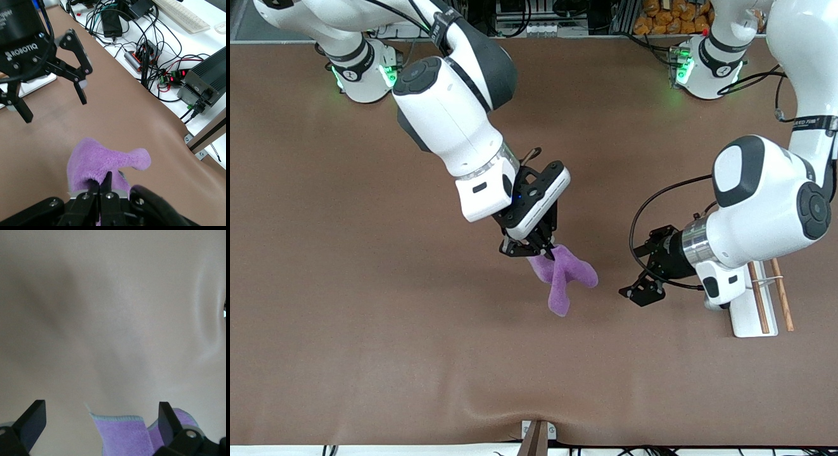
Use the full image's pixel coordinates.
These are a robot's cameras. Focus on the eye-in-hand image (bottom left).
[request] What is the up/down distance the TCP must travel in the tool frame to align with the towel at (123, 436)?
[reply] 0.037 m down
[request] Quick check: fingertips to the towel at (123, 436), along the approach axis, how far?
[reply] 0.023 m
[request] Where is the towel at (123, 436) left-right relative to the gripper fingers, and how far?
[reply] 0.019 m right
